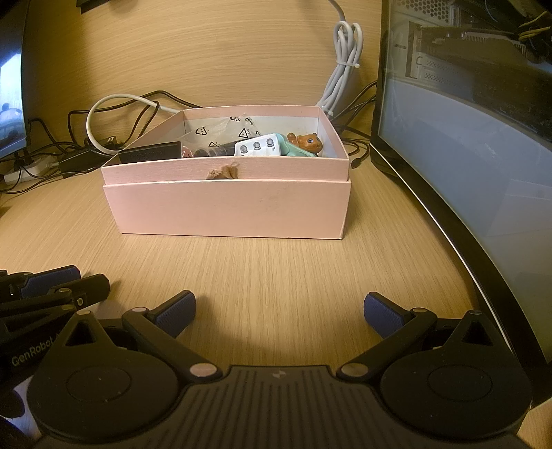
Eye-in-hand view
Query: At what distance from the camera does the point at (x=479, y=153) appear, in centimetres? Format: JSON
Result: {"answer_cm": 13.1}
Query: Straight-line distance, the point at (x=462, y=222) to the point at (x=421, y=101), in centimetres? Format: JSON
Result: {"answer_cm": 12.9}
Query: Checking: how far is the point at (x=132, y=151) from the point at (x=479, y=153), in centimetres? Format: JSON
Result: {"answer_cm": 27.1}
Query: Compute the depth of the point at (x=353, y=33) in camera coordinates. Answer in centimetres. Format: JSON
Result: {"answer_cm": 25.1}
